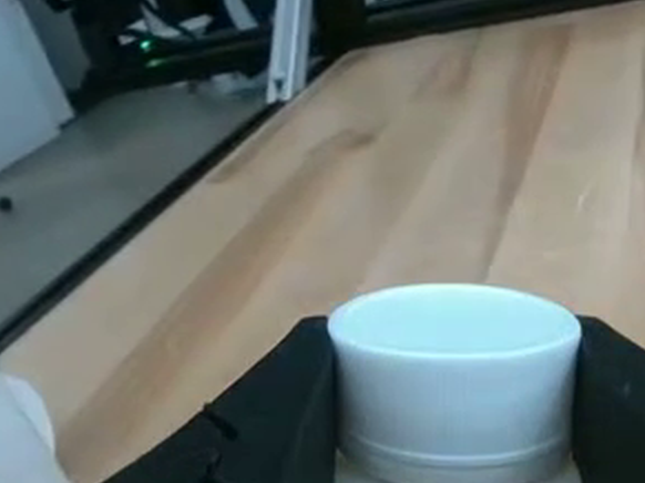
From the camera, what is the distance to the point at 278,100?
0.511 meters

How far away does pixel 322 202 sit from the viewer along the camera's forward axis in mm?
338

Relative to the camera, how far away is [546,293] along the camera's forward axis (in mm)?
222

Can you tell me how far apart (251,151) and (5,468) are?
30.5cm

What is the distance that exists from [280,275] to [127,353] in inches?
2.46

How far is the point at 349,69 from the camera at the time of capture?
0.534 m

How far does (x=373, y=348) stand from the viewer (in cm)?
9.2

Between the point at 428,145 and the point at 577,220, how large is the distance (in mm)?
120

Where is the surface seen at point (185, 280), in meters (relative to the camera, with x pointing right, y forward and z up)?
(-0.056, 0.306, -0.016)

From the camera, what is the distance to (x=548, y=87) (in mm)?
383

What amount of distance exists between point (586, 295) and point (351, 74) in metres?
0.340

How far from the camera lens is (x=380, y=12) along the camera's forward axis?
59.0 centimetres

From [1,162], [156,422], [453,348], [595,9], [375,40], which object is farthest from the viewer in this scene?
[1,162]

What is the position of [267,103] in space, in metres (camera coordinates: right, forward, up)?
(-0.037, 0.513, 0.097)

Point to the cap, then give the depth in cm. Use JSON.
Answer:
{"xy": [453, 362], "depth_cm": 8.7}

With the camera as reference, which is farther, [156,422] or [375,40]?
[375,40]

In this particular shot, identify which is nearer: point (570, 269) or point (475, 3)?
point (570, 269)

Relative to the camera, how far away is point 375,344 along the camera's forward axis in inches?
3.69
